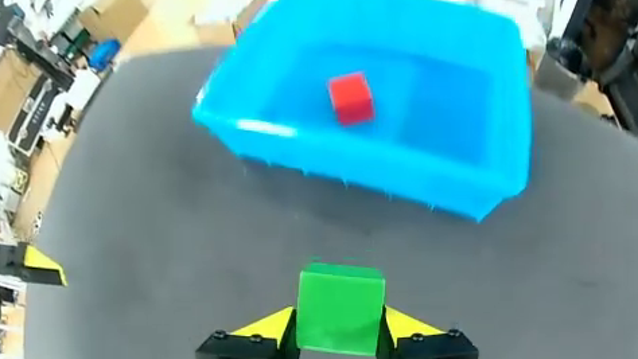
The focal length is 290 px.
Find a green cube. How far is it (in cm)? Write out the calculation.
Position in the image: (339, 308)
Edges: (296, 305), (383, 313)
Apparent size = √((383 − 296)² + (313 − 305)²) = 87 px
Real size ≈ 3.2 cm
Depth = focal length × real size / apparent size = 290 × 3.2 / 87 = 10.7 cm
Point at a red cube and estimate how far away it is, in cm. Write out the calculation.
Position in the image: (351, 98)
Edges: (331, 104), (372, 94)
Apparent size = √((372 − 331)² + (104 − 94)²) = 42 px
Real size ≈ 3.2 cm
Depth = focal length × real size / apparent size = 290 × 3.2 / 42 = 22.1 cm
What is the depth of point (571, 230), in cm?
17.8
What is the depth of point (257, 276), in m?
0.205
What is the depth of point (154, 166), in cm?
26.0
